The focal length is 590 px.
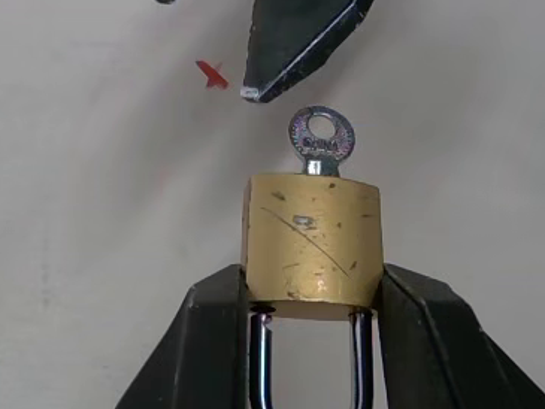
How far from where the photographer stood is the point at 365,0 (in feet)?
0.393

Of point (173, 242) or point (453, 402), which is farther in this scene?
point (173, 242)

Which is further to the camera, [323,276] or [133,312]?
[133,312]

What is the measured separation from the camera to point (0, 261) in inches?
6.58

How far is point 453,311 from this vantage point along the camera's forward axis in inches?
2.99

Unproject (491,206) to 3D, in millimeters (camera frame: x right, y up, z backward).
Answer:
(73, -1, -197)

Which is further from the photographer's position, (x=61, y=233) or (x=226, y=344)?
(x=61, y=233)

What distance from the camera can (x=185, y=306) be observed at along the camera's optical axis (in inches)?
3.20

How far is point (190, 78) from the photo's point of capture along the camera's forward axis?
20.5 cm

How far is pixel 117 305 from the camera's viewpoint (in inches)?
6.46

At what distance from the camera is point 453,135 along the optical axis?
8.19 inches

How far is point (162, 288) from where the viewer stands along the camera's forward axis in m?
0.168

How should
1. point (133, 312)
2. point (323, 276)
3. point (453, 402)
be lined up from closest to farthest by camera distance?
point (453, 402) → point (323, 276) → point (133, 312)

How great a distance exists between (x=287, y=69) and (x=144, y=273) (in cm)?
8.1

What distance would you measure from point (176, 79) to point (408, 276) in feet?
0.448

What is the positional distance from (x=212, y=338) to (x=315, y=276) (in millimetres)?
23

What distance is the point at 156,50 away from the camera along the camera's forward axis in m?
0.209

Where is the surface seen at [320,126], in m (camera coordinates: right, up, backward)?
(0.008, 0.014, -0.106)

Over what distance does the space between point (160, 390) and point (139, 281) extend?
0.105 metres

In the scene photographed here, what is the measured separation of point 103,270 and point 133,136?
4.8 cm

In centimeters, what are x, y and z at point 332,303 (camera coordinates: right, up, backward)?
(0.9, -1.5, -8.9)

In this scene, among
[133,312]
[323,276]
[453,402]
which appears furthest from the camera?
[133,312]

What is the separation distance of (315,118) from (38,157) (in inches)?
4.53
